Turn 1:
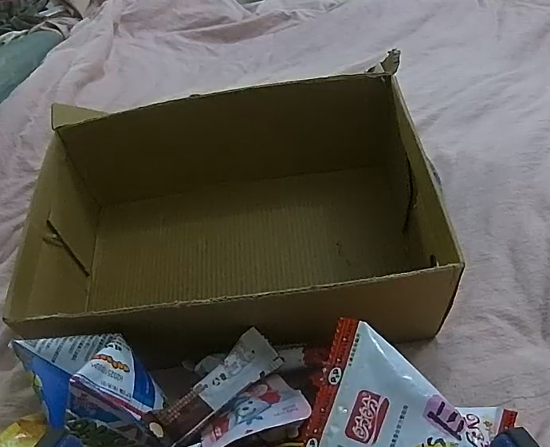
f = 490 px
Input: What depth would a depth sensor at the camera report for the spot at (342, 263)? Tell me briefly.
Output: Close to 382 millimetres.
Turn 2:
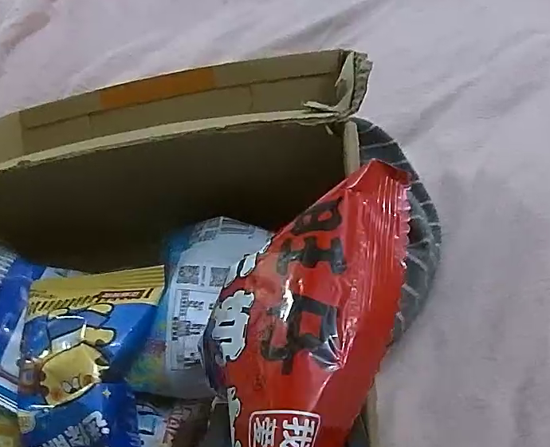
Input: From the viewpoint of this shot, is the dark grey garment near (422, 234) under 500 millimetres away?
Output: Yes.
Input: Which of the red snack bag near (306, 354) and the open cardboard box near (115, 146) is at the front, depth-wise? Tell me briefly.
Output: The red snack bag is the nearer one.
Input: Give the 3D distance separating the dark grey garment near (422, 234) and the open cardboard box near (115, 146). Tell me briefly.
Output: They're about 180 millimetres apart.
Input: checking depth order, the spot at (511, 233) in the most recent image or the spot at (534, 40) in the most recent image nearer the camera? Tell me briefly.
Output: The spot at (511, 233) in the most recent image is in front.
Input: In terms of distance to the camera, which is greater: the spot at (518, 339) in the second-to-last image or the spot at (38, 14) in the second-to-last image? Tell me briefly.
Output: The spot at (38, 14) in the second-to-last image lies farther out.
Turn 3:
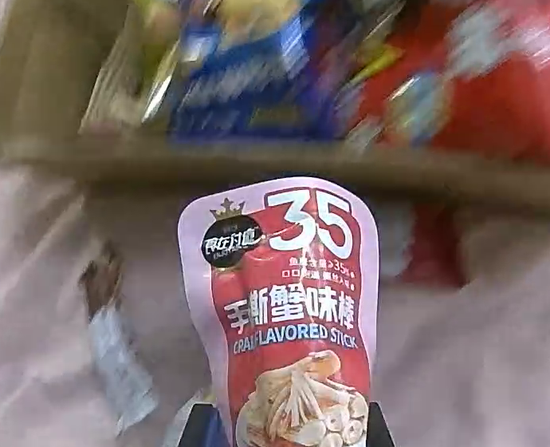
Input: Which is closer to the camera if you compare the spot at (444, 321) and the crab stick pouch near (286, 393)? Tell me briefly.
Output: That's the crab stick pouch near (286, 393).
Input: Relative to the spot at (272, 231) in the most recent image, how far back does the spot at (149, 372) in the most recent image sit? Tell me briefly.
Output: Estimated 103 millimetres.
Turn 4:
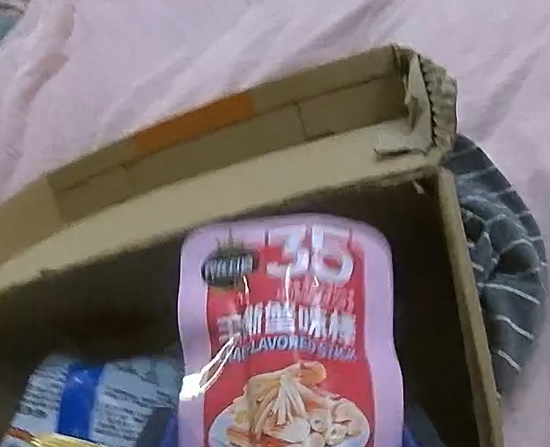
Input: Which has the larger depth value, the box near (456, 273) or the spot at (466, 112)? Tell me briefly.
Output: It's the spot at (466, 112).
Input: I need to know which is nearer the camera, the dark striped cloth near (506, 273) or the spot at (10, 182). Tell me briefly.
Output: the dark striped cloth near (506, 273)
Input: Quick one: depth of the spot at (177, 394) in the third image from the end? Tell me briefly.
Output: Somewhere near 201 millimetres.
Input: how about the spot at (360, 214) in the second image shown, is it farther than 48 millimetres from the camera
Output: Yes.
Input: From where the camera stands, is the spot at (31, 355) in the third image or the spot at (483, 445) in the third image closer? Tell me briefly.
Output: The spot at (483, 445) in the third image, by the look of it.
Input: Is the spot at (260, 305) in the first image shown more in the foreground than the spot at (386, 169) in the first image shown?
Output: Yes.
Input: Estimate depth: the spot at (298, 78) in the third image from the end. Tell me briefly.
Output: The depth is 366 millimetres.
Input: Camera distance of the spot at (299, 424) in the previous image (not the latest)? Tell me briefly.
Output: Roughly 91 millimetres from the viewpoint.
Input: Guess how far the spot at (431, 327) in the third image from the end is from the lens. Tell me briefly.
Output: Around 276 millimetres.
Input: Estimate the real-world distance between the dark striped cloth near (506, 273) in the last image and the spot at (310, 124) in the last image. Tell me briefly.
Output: Roughly 160 millimetres.
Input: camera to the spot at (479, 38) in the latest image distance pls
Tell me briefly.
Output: Depth: 395 millimetres.
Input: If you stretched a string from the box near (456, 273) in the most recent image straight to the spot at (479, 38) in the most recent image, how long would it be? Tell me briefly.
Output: They're about 345 millimetres apart.
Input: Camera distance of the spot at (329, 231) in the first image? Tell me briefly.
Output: Roughly 404 millimetres from the viewpoint.
